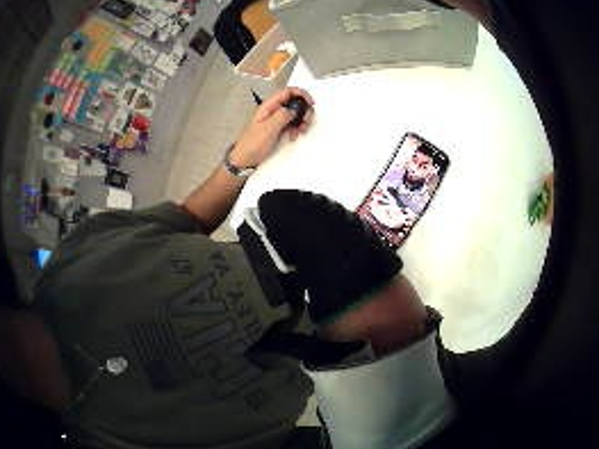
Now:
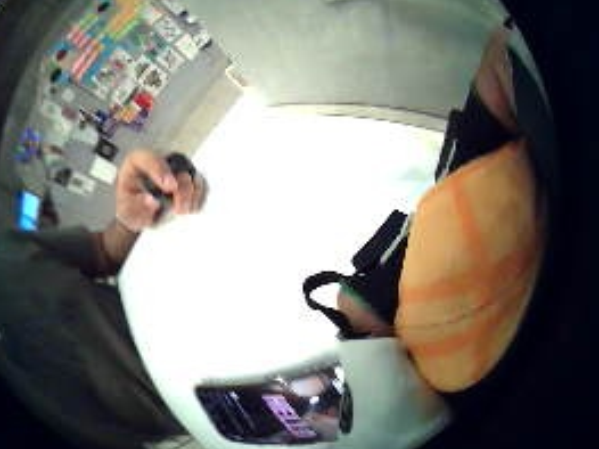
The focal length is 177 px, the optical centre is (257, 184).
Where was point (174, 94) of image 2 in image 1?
[166, 111]
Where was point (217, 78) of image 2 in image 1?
[201, 87]
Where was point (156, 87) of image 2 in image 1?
[148, 109]
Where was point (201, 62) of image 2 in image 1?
[182, 76]
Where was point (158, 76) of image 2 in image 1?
[147, 98]
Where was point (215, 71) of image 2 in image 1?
[197, 81]
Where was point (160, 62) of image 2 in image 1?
[145, 85]
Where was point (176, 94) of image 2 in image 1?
[168, 111]
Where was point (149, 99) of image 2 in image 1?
[144, 121]
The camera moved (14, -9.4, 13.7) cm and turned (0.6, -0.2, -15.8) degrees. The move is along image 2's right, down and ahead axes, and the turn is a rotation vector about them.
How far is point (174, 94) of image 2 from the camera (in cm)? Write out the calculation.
Same point in image 1: (166, 111)
Lens distortion: too large to triangulate
Estimated depth ≈ 177.1 cm
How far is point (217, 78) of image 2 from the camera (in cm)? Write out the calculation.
Same point in image 1: (201, 87)
Lens distortion: too large to triangulate
Estimated depth ≈ 202.8 cm
